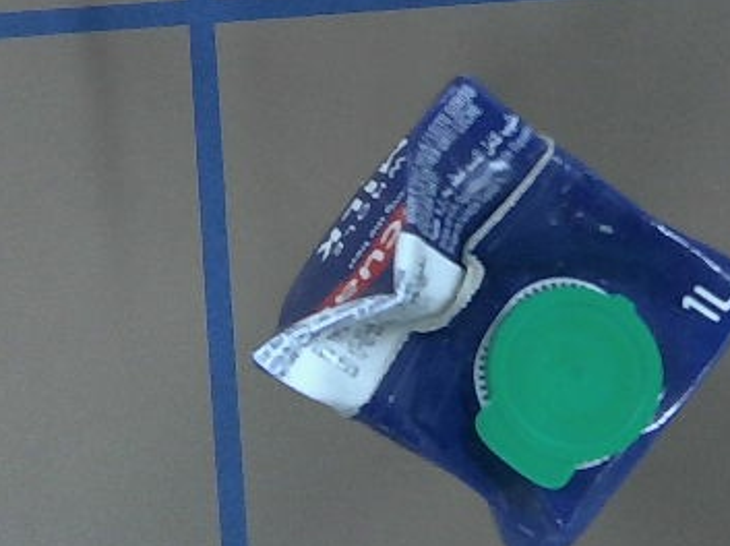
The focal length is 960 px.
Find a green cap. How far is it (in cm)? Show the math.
Location: (575, 371)
Edges: (480, 433), (644, 324)
Size in pixels = sqrt((644 - 480)^2 + (433 - 324)^2) = 197 px
Real size: about 3.5 cm
Depth = focal length * real size / size in pixels = 960 * 3.5 / 197 = 17.1 cm
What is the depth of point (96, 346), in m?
0.367
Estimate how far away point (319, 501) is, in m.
0.365
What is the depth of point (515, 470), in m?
0.167
